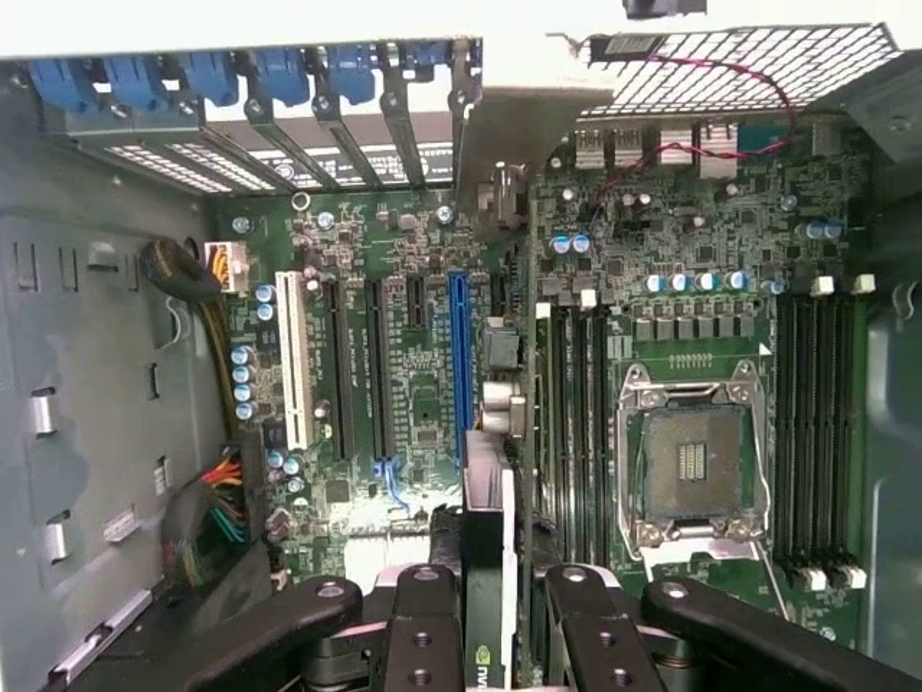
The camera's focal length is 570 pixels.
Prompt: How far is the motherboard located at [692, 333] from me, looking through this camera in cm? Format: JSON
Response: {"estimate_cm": 27.7}

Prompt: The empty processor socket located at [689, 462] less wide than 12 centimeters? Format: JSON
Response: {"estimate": true}

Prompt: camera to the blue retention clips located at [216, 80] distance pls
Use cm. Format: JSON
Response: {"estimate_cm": 15.6}

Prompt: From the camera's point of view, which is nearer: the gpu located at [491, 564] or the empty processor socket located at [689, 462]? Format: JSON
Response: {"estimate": "gpu"}

